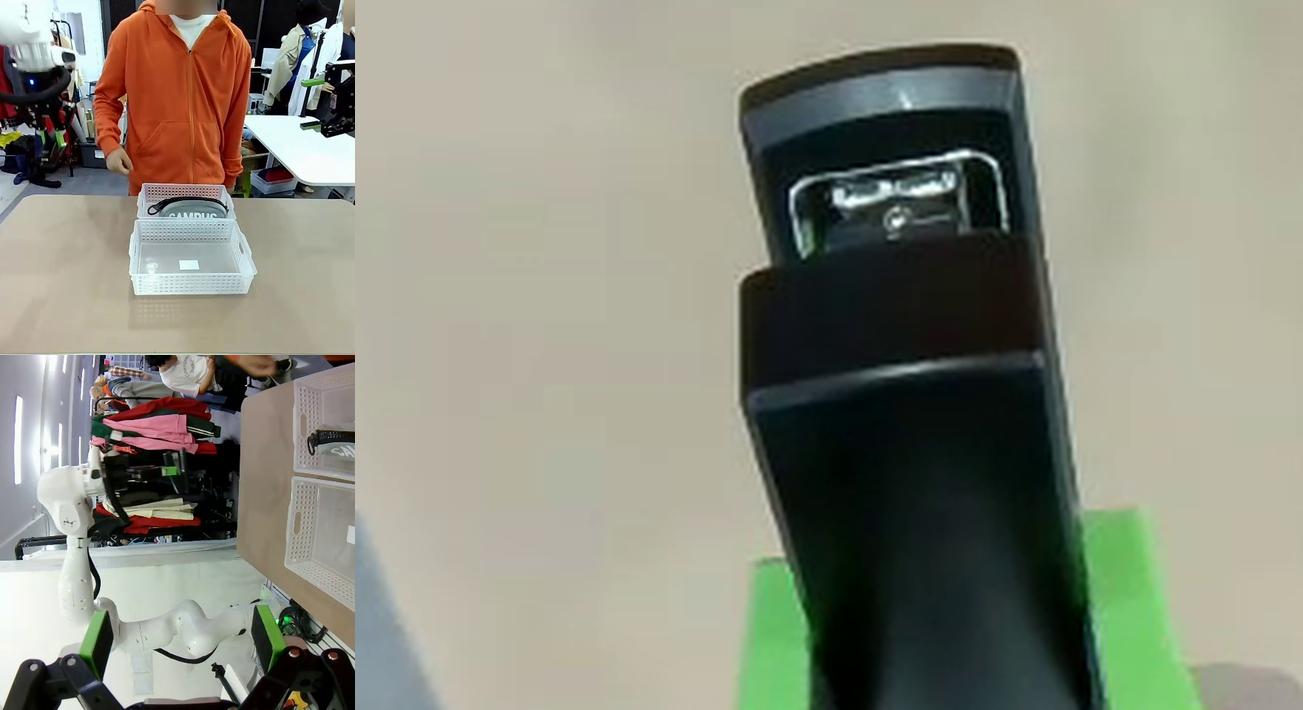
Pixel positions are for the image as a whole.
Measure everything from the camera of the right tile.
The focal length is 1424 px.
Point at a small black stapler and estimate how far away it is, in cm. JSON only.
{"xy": [901, 512], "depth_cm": 12.2}
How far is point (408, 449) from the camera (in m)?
0.48
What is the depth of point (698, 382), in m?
0.47
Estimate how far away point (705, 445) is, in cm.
48.2
